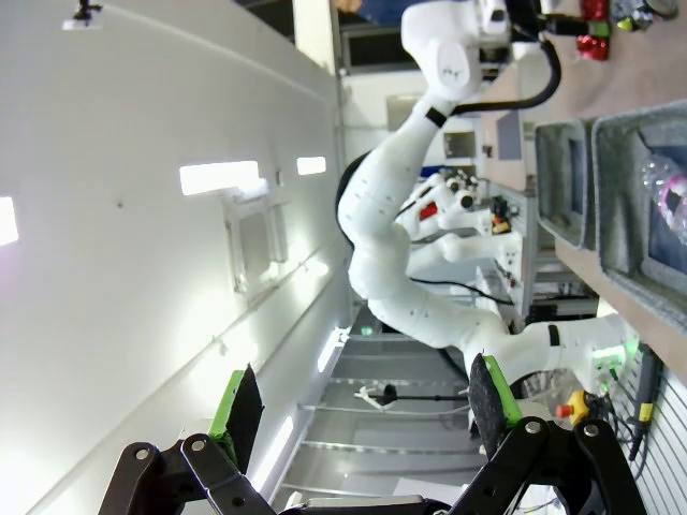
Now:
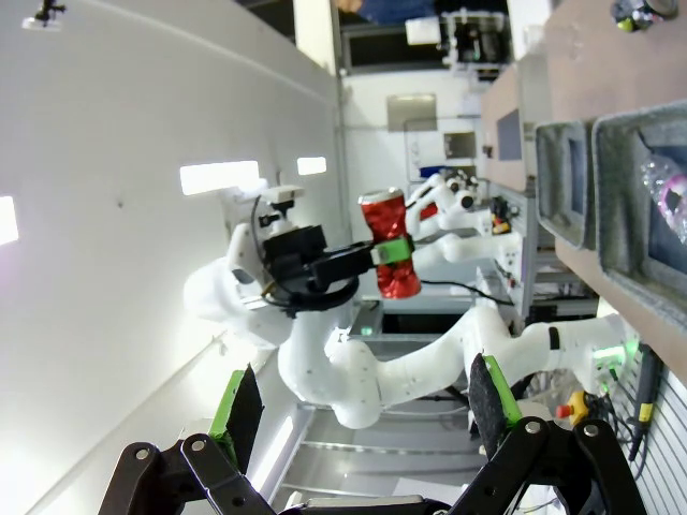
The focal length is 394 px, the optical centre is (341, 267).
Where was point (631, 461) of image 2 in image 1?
[631, 461]
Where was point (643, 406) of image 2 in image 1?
[643, 405]
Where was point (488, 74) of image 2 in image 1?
[488, 74]
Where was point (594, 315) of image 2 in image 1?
[593, 315]
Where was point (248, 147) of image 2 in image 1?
[248, 147]
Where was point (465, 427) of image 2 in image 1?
[465, 427]
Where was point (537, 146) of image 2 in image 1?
[536, 146]
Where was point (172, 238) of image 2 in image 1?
[172, 238]
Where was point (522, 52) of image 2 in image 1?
[521, 51]
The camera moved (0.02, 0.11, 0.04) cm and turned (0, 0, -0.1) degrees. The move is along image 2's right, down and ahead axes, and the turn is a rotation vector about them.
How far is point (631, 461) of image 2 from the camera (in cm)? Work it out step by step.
Match in image 1: (631, 461)
Lens distortion: too large to triangulate
Depth ≈ 60.0 cm
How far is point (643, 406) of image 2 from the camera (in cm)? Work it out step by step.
Match in image 1: (643, 405)
Lens distortion: too large to triangulate
Depth ≈ 57.6 cm
